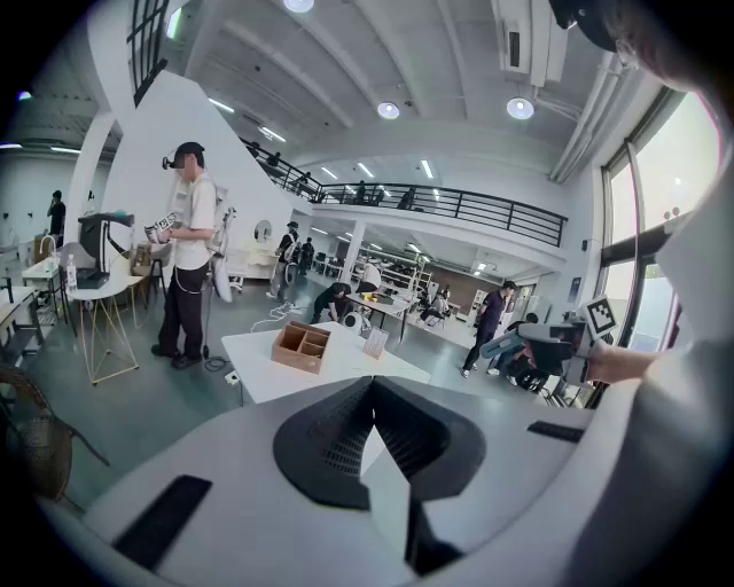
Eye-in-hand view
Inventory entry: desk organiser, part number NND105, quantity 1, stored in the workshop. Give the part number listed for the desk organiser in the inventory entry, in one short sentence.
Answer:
The part number listed for the desk organiser is NND105.
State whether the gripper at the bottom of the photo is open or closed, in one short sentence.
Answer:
The gripper looks closed, with the tips of its two black fingers meeting.
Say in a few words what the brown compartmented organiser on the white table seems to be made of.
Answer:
Wood, by the look of it
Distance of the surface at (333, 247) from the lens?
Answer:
~24.1 ft
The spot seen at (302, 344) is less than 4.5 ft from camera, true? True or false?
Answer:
True
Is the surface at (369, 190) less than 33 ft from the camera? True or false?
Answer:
True
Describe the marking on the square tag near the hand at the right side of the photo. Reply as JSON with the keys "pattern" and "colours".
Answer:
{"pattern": "blocky square marker", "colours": ["black", "white"]}
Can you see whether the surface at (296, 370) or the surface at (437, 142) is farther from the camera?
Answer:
The surface at (437, 142)
